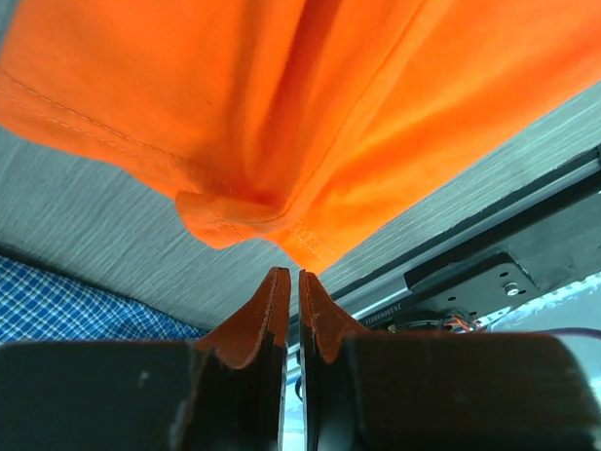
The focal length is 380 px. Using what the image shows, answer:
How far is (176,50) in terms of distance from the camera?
0.402ft

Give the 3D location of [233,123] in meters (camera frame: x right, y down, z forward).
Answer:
(-0.025, -0.038, 0.144)

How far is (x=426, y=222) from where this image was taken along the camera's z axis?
22.5 centimetres

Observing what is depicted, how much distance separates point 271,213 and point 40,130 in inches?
3.27

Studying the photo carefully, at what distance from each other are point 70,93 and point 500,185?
0.669 feet

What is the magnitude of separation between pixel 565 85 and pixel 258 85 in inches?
4.63

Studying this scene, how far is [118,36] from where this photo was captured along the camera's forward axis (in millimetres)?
116

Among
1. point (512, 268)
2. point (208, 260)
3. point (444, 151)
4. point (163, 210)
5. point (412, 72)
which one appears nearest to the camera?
point (412, 72)

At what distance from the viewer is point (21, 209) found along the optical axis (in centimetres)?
18.1

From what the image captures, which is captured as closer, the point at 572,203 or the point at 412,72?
the point at 412,72

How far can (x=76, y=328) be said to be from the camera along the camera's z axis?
0.215 metres

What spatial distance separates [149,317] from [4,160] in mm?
133

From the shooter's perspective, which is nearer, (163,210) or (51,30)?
(51,30)

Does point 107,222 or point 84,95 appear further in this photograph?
point 107,222

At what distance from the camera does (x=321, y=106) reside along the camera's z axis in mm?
114

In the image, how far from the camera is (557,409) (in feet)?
0.098

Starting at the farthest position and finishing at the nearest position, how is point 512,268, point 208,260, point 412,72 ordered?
point 512,268, point 208,260, point 412,72

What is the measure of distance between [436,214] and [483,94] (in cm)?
8.3

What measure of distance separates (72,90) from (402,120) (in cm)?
12.2

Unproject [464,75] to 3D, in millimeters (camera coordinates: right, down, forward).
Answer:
(62, -57, 145)

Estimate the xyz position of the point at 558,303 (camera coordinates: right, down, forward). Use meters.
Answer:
(0.224, 0.068, 0.328)

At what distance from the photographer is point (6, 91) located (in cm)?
11.9

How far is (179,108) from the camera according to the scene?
0.449 ft
